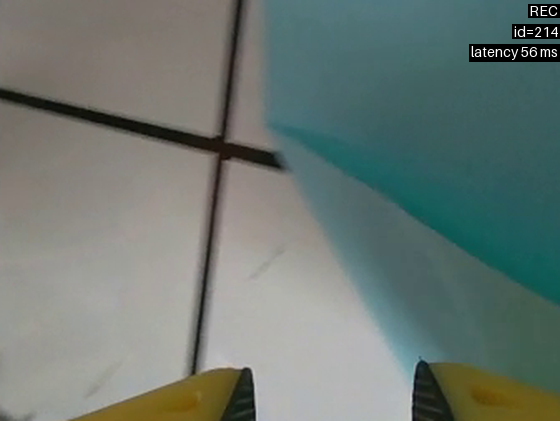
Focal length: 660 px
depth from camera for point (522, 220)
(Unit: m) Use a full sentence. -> The distance from the camera to point (522, 220) is 0.112 m.
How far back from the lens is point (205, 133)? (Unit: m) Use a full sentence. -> Seen from the camera, point (205, 133) lies at a depth of 0.155 m.
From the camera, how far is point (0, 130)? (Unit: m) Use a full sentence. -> Point (0, 130) has a depth from the camera of 0.205 m.
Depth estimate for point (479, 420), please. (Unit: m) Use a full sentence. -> The z-distance from the camera to point (479, 420) is 0.073 m.
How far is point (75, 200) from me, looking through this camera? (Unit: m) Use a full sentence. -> Point (75, 200) has a depth from the camera of 0.186 m.
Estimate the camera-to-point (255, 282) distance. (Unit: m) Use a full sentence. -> The estimated depth of point (255, 282) from the camera is 0.150 m.
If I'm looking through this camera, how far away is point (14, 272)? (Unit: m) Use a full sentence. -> Point (14, 272) has a depth from the camera of 0.207 m.
